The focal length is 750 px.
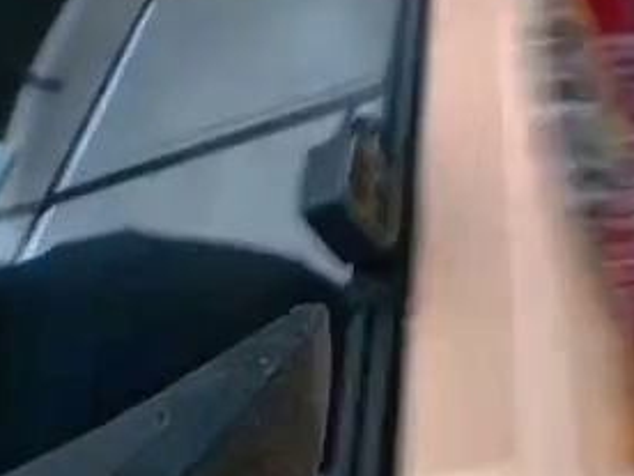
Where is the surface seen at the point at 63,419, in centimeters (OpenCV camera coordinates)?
(-20.0, 14.7, 65.2)

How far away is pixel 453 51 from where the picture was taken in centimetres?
45.1

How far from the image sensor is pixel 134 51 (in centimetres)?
295.0

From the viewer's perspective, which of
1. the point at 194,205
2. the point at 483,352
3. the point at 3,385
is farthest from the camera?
the point at 194,205

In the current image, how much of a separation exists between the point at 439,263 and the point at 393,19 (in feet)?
0.73

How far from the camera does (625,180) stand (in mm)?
133

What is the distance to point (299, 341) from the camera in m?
0.09

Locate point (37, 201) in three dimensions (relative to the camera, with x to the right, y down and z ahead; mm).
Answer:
(-859, -119, 2534)

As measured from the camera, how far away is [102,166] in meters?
2.47

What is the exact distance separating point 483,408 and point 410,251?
9.7 cm

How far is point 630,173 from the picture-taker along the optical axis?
13.2 centimetres

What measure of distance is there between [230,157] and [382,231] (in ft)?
5.92

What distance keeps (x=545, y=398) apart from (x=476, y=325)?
0.05m

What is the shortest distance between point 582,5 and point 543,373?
0.609 ft

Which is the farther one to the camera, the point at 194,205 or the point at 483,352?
the point at 194,205

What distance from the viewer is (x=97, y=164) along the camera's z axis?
249.1 cm

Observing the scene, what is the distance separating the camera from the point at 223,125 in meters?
2.24

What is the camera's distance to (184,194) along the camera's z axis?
2.11 m

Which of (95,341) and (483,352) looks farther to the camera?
(95,341)

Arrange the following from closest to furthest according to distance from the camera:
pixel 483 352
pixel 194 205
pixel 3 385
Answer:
pixel 483 352, pixel 3 385, pixel 194 205

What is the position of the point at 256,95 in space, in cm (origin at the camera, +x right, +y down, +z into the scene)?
(-16.9, -42.4, 226.1)

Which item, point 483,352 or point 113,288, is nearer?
point 483,352

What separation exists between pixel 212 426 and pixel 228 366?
1.5 cm
